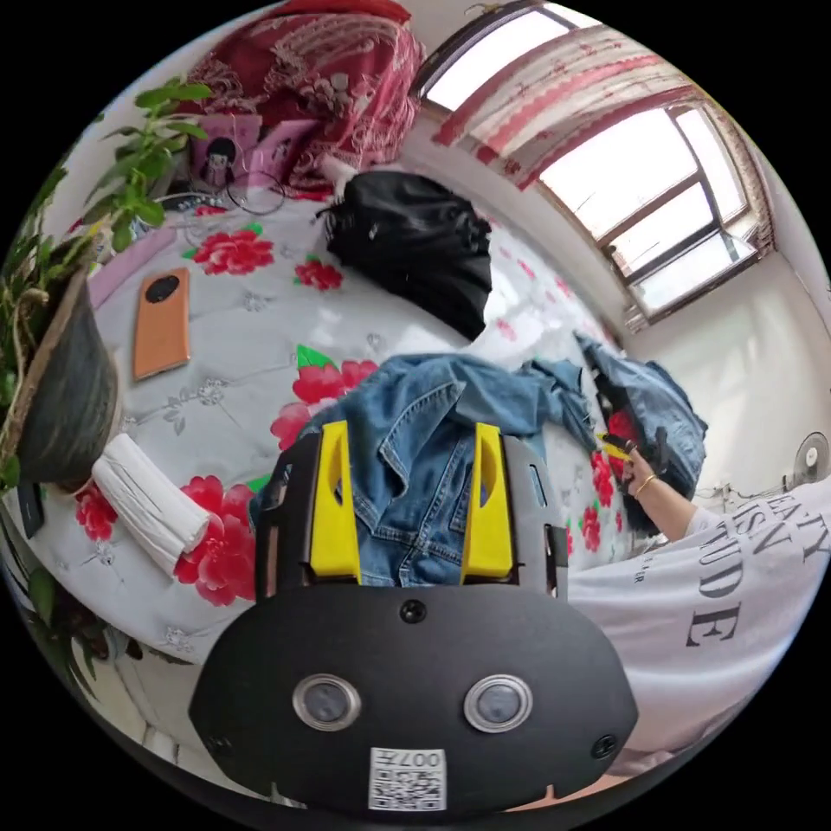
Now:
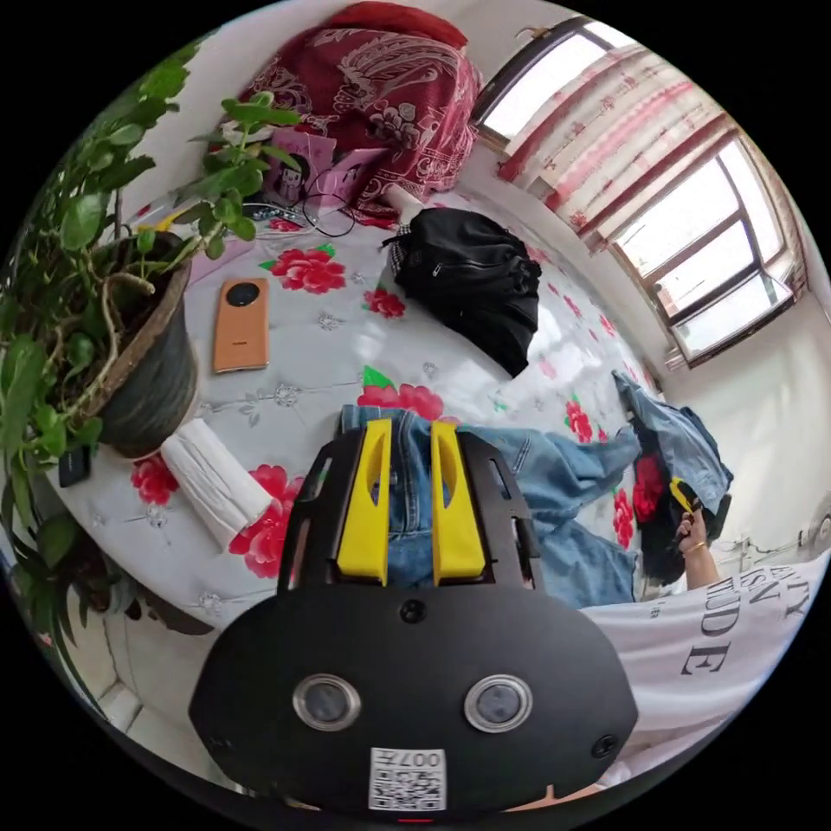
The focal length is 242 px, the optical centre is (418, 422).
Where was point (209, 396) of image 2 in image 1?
[133, 408]
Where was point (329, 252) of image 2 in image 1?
[256, 230]
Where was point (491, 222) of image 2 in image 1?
[432, 183]
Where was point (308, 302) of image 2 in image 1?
[233, 285]
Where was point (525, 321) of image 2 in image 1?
[477, 281]
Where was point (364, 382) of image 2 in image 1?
[299, 363]
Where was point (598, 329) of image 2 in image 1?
[555, 291]
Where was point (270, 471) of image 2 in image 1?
[203, 483]
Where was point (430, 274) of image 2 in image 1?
[367, 237]
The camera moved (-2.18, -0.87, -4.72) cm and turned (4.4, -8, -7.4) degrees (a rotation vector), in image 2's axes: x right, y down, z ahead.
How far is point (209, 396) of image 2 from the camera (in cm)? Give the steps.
Same point in image 1: (133, 408)
Lens distortion: too large to triangulate
Estimated depth ≈ 25.2 cm
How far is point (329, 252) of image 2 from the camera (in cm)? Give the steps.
Same point in image 1: (256, 230)
Lens distortion: too large to triangulate
Estimated depth ≈ 42.4 cm
